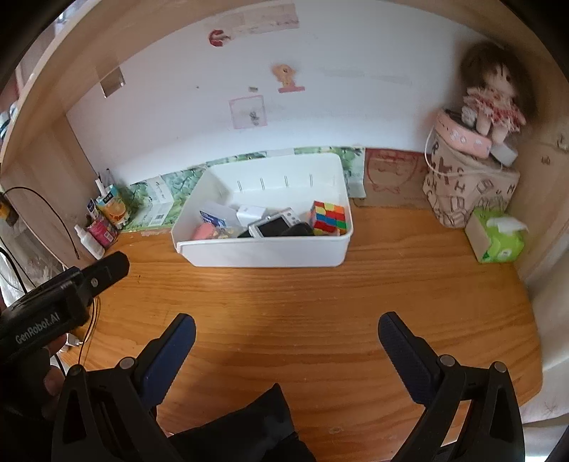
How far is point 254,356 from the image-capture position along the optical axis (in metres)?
0.299

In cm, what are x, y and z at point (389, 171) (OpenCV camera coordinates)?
(24.2, -19.1, 46.0)

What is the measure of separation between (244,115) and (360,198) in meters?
0.311

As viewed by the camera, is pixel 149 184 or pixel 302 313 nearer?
pixel 302 313

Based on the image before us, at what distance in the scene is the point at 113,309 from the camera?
0.378m

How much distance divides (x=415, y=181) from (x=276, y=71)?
0.410m

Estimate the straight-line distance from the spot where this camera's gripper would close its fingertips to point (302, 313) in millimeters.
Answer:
213

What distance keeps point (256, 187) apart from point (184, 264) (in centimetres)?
25.6

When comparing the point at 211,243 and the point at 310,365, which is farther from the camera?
the point at 211,243

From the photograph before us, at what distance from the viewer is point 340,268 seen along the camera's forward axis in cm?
37.1

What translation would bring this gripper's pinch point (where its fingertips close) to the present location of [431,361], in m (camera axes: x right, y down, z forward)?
(0.053, 0.005, -0.067)

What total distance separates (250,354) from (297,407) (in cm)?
10.7

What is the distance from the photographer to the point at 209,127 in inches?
16.03

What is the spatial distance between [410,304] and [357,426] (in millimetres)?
206

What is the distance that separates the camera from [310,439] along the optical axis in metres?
0.212

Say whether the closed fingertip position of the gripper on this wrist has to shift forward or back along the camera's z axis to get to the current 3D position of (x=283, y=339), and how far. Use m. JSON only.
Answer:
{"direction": "forward", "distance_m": 0.181}

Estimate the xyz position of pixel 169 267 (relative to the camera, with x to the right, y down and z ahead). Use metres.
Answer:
(-0.259, 0.035, 0.429)

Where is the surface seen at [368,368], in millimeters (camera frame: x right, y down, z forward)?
(114, 165, 263)

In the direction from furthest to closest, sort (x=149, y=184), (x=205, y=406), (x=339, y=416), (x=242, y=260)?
(x=149, y=184) → (x=242, y=260) → (x=205, y=406) → (x=339, y=416)

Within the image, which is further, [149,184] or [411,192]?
[149,184]

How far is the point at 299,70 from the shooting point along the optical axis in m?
0.303

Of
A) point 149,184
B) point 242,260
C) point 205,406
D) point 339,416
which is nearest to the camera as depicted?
point 339,416

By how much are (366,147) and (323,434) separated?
531 millimetres

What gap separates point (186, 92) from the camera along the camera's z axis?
0.334m

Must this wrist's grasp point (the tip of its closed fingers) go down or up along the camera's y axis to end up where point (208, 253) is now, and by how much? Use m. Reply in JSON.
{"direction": "up", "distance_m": 0.033}

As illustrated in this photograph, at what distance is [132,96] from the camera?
31.6cm

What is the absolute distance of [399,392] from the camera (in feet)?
0.760
